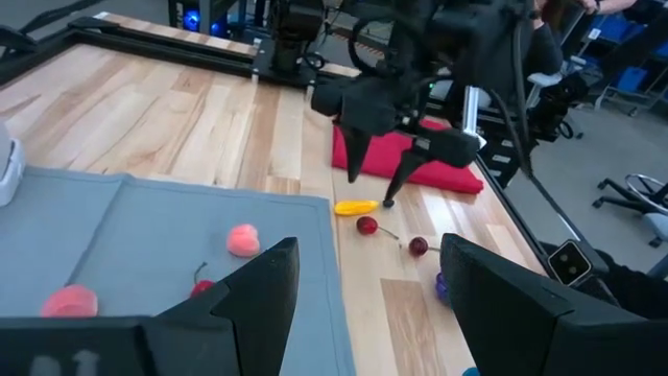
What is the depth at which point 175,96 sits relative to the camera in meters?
0.537

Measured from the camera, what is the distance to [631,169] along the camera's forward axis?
11.209 feet

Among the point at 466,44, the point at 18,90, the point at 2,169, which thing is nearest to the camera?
the point at 466,44

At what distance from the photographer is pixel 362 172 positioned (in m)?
0.504

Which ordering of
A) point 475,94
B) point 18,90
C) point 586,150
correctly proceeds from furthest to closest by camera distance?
point 586,150
point 475,94
point 18,90

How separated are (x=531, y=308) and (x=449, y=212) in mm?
436

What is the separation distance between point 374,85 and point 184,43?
1.676 ft

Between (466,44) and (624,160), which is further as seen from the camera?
(624,160)

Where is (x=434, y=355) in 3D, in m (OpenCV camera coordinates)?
(0.088, 0.148, 0.305)

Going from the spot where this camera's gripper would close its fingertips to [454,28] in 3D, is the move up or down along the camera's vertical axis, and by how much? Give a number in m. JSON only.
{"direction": "up", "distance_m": 0.149}

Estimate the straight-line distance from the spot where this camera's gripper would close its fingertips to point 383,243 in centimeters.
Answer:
29.7

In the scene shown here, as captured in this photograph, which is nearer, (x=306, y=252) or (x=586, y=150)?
(x=306, y=252)

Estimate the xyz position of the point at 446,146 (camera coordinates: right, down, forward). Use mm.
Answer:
(106, -44, 330)

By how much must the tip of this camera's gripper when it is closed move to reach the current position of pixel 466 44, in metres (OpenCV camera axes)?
(0.090, -0.134, 0.152)

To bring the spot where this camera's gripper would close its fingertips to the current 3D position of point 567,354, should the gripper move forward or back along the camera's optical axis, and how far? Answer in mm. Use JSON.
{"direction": "back", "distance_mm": 54}

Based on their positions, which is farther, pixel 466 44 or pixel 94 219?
pixel 94 219

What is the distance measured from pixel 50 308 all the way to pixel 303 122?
42.0cm

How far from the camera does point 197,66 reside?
25.17 inches

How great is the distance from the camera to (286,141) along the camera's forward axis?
1.702 ft

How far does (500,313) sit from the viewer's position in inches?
2.89

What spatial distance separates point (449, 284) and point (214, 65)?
0.665 metres

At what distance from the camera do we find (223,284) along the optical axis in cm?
7.2

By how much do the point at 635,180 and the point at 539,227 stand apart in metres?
1.789

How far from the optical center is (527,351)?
6.5 cm

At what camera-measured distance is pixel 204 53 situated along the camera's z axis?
66.6 centimetres

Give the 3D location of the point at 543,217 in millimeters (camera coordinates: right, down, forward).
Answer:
(1401, 177, 2286)

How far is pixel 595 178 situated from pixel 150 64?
3.613 metres
